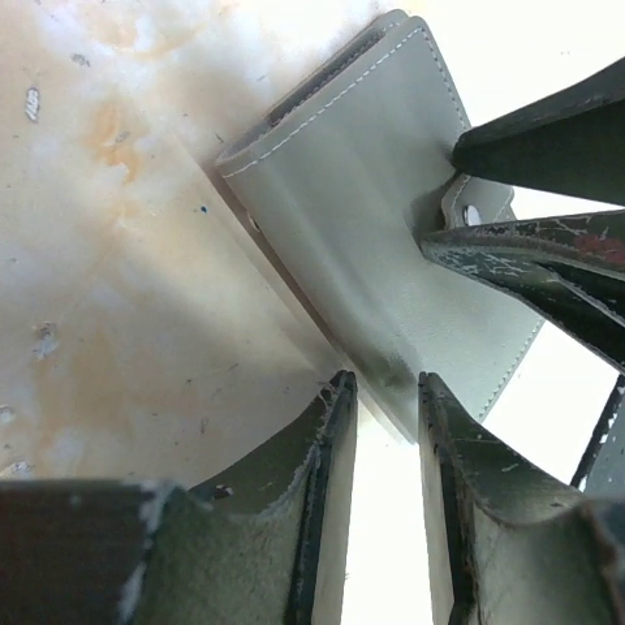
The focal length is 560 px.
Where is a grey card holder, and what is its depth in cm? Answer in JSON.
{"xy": [339, 175], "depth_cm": 13.7}
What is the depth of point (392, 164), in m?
0.148
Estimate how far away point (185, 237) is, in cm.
12.2
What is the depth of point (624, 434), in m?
0.275
